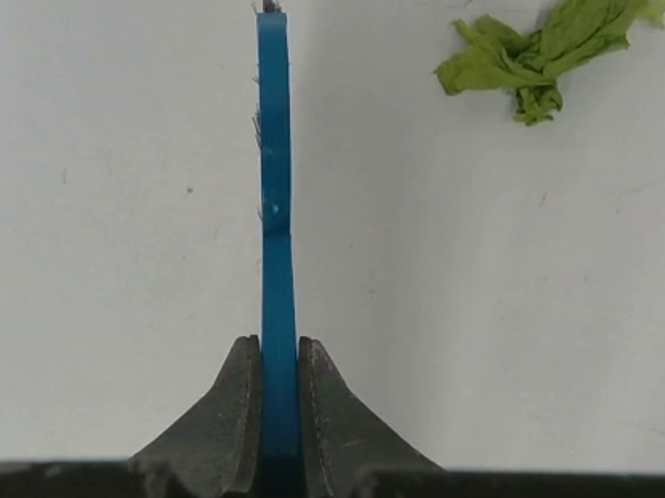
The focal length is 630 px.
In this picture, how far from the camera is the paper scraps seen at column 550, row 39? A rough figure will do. Around 14 inches.
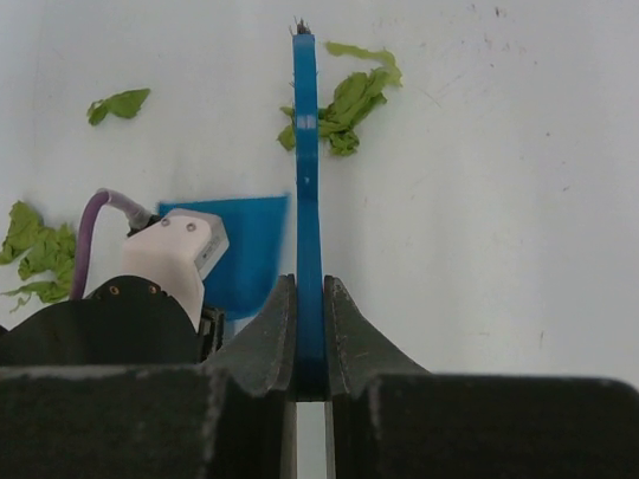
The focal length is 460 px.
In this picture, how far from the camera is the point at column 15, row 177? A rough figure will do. Around 19 inches.
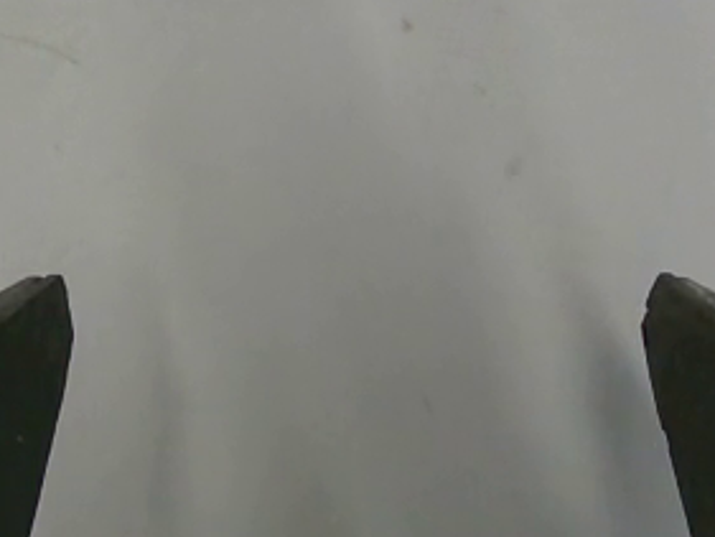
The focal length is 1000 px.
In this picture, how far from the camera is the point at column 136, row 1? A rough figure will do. Around 10 inches.
